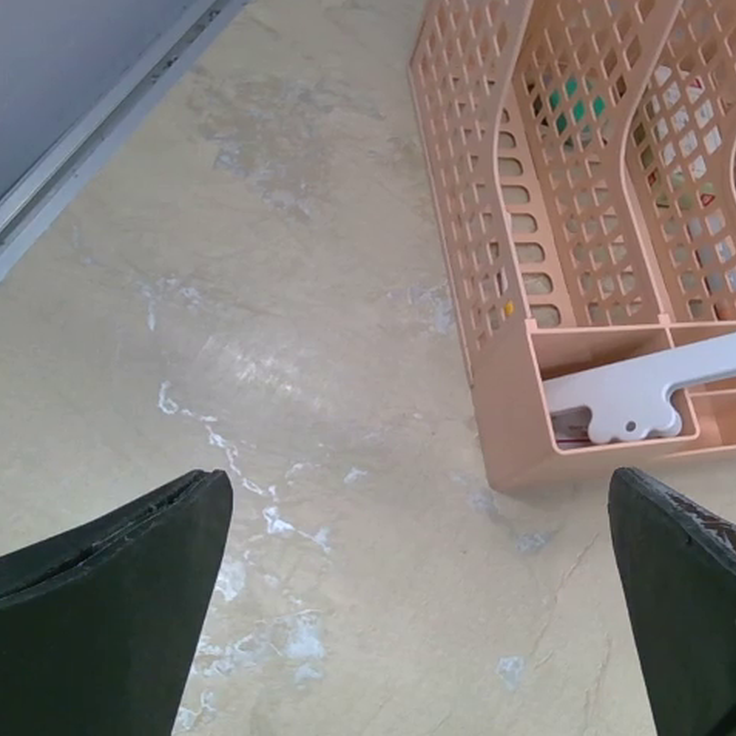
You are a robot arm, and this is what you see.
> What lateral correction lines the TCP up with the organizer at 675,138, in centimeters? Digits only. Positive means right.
16.5
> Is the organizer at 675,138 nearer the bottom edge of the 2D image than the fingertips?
no
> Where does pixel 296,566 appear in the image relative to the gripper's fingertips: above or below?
below
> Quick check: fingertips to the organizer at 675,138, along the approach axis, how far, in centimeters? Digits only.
35.2
